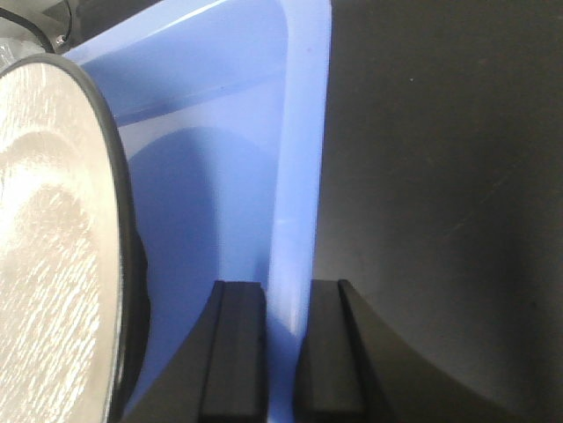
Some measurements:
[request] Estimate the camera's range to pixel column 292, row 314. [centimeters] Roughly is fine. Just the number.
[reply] 10
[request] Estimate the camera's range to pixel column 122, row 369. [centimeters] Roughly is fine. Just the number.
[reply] 11
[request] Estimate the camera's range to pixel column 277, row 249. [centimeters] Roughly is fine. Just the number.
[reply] 11
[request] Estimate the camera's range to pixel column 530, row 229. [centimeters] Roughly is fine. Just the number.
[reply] 33
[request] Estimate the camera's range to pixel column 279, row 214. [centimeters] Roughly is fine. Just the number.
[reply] 11
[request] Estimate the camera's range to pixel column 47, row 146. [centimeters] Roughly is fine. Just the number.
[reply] 19
